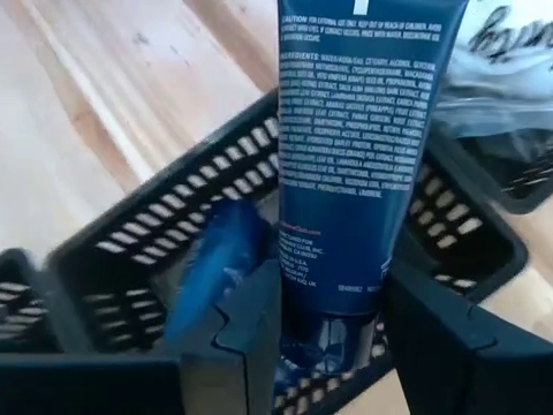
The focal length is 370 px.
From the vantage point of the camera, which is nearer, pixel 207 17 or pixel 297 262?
pixel 297 262

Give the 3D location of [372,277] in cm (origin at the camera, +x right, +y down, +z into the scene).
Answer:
(2.5, 1.8, 9.7)

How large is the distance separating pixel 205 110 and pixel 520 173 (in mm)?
168

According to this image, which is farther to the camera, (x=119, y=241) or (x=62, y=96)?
(x=62, y=96)

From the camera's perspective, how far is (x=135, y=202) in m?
0.160

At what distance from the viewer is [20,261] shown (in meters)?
0.164

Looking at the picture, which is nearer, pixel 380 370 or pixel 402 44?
pixel 402 44

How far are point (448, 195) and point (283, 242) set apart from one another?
0.077m

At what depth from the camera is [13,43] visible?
272mm

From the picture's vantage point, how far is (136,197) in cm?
16.0

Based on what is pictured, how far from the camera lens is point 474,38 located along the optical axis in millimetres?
146

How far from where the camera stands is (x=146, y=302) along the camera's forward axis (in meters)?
0.189

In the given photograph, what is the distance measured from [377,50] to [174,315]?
0.116 m

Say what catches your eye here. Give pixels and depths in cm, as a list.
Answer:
- black slotted tray (144, 247): 18.4 cm

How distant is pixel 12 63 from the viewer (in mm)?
267

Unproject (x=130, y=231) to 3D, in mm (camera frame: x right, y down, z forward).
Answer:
(-65, 11, 171)

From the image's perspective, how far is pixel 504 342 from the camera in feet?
0.190

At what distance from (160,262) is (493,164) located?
16.7cm
